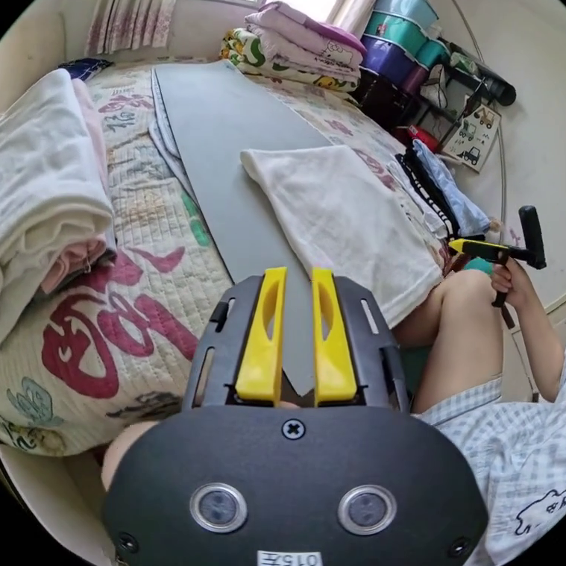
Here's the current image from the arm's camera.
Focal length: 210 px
### Camera-wise, the surface at [131, 351] or the surface at [464, 357], which is closer?
surface at [131, 351]

### Camera-wise, the surface at [382, 89] or the surface at [292, 83], which is closer?
surface at [292, 83]

### Camera-wise, the surface at [366, 389] or the surface at [222, 135], which is closer?
surface at [366, 389]

### Is the surface at [185, 142] out past 200 mm from the camera?
yep

### how far between the surface at [366, 389] and the surface at [292, 83]
In millimeters, please. Roughly is fine. Digits only.
1593

